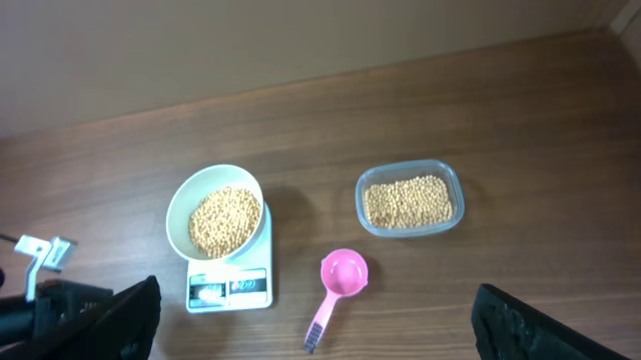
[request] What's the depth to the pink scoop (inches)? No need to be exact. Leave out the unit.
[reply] 21
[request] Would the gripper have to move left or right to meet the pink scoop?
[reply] right
